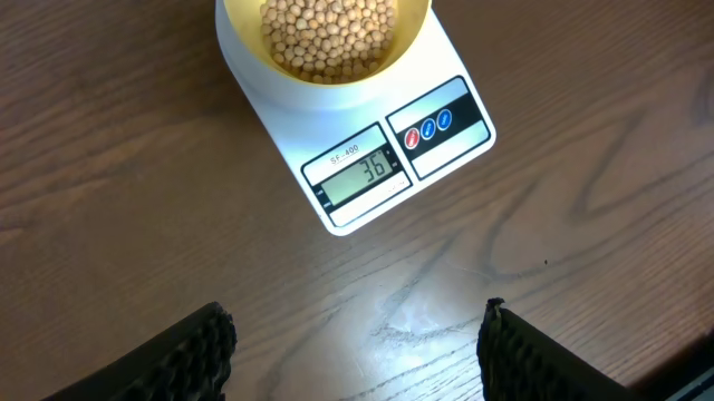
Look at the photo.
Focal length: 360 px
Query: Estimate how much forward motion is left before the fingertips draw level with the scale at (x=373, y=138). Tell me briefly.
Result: Roughly 8in.
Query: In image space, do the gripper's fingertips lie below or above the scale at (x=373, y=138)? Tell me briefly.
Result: In the photo, the gripper's fingertips are below the scale at (x=373, y=138).
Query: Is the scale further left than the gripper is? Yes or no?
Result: no
